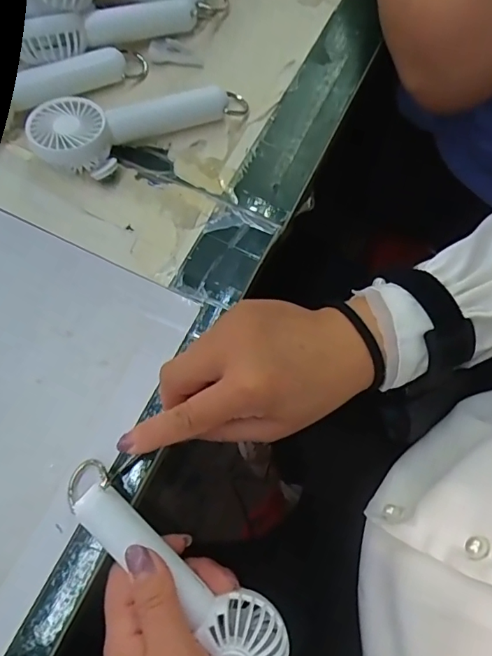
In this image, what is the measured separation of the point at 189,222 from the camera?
0.352 metres

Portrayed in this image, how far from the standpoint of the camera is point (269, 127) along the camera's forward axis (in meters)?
0.382

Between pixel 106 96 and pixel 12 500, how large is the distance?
312 millimetres

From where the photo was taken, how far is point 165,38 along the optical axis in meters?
0.400

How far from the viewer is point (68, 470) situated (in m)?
0.293

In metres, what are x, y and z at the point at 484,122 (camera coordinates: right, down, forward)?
(0.215, -0.185, 0.429)

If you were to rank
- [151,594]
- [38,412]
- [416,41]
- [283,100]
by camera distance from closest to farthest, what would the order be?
[151,594] < [38,412] < [416,41] < [283,100]

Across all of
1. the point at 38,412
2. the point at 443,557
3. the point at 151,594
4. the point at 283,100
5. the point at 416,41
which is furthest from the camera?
the point at 283,100

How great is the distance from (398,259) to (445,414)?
0.349m

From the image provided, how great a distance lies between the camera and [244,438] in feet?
0.886

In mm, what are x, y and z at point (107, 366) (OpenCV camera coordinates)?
(-93, 25, 317)

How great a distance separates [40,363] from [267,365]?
0.164 metres

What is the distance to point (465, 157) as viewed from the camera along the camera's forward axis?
1.528 ft

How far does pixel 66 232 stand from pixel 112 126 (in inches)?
3.36

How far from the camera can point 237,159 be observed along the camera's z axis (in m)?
0.369

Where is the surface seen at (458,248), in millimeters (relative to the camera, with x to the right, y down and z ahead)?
(133, -50, 297)

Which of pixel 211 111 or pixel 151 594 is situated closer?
pixel 151 594

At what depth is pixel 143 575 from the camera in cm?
24.8

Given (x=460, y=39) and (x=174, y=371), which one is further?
(x=460, y=39)

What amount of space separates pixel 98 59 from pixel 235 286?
0.215 meters

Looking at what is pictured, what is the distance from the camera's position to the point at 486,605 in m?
0.186

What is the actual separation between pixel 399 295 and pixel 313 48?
0.251 metres

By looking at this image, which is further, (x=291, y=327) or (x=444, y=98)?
(x=444, y=98)
